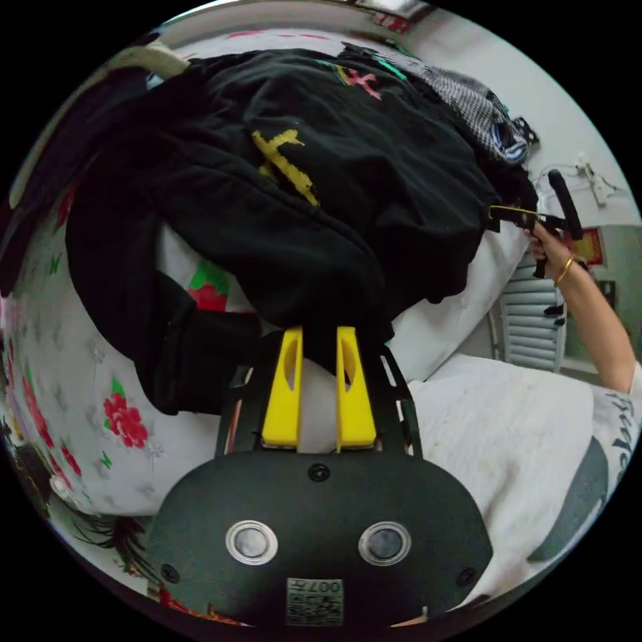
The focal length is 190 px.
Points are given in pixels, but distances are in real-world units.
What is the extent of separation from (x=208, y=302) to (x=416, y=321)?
264mm

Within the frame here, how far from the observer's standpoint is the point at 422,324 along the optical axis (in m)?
0.248

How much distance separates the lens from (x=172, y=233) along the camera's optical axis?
0.163m

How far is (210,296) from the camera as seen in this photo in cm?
18.0

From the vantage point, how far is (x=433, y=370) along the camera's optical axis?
281 mm

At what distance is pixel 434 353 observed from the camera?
265mm

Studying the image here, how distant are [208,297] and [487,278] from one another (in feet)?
1.634

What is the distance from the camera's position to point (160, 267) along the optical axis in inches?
6.37

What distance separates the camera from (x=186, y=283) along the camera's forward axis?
0.172 m

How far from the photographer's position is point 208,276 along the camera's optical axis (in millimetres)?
178

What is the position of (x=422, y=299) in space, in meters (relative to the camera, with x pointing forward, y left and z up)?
(0.239, -0.138, 0.037)

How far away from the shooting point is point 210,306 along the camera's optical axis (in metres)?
0.180

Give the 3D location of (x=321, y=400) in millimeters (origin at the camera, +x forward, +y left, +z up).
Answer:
(217, 3, -90)

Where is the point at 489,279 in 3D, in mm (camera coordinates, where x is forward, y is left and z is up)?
(305, -363, 101)
